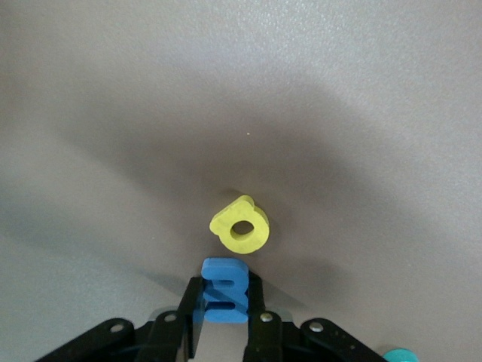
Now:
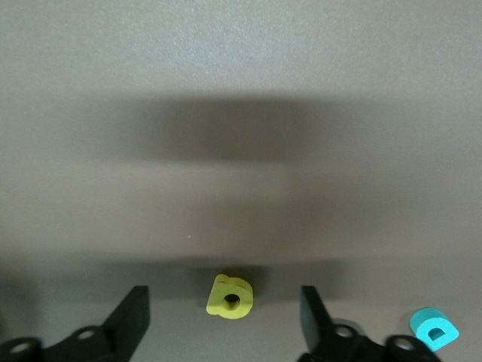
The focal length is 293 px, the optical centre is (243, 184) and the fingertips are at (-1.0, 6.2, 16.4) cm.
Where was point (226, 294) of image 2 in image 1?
[244, 219]
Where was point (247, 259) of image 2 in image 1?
[282, 194]
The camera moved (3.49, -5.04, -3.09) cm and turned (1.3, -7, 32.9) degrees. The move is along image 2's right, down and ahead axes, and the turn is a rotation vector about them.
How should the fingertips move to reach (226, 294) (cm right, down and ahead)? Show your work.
Same point in image 1: (244, 219)
Lens distortion: small
With the camera's turn undone = (244, 219) rotated by (-1.3, 7, -32.9) degrees = (299, 209)
Parallax in y = 209 - 294 = -85 px
Pixels from centre = 209 - 184 = 25 px
Depth = (focal length * move down - pixels from centre * move ahead) / parallax = (293 * (-5.04) - 25 * (-3.09)) / (-85) = (-1476.72 - (-77.25)) / (-85) = -1399.47 / (-85) = 16.5 cm
Right of the camera = (x - centre x) * depth / focal length = (226 - 243) * 16.5 / 293 = -1.0 cm
Down from the camera = (y - centre y) * depth / focal length = (294 - 184) * 16.5 / 293 = 6.2 cm
Offset = (right, down, depth) - fingertips = (-1.0, 6.2, 16.5) - (-1.0, 6.2, 16.4) = (0.0, 0.0, 0.1) cm
If I closed now, would that point be between the fingertips? yes
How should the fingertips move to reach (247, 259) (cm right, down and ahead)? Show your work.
Same point in image 1: (282, 194)
Lens distortion: small
With the camera's turn undone = (282, 194) rotated by (-1.3, 7, -32.9) degrees = (318, 167)
Parallax in y = 167 - 259 = -92 px
Pixels from centre = 167 - 184 = -17 px
Depth = (focal length * move down - pixels from centre * move ahead) / parallax = (293 * (-5.04) - (-17) * (-3.09)) / (-92) = (-1476.72 - 52.53) / (-92) = -1529.25 / (-92) = 16.6 cm
Right of the camera = (x - centre x) * depth / focal length = (247 - 243) * 16.6 / 293 = 0.2 cm
Down from the camera = (y - centre y) * depth / focal length = (259 - 184) * 16.6 / 293 = 4.2 cm
Offset = (right, down, depth) - fingertips = (0.2, 4.2, 16.6) - (-1.0, 6.2, 16.4) = (1.2, -2.0, 0.2) cm
If I closed now, would that point be between the fingertips? no
